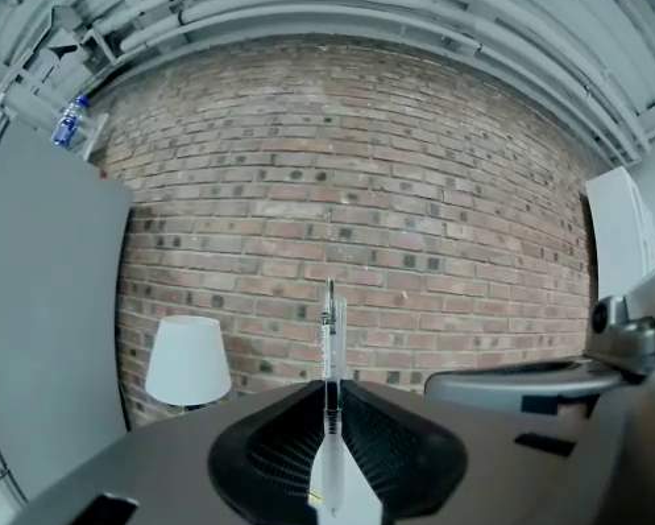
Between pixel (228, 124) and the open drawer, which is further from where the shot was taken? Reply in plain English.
I can't find the open drawer in this picture.
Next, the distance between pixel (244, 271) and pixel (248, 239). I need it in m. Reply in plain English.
Around 0.10 metres.
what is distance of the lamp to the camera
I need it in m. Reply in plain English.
That's 0.35 metres.
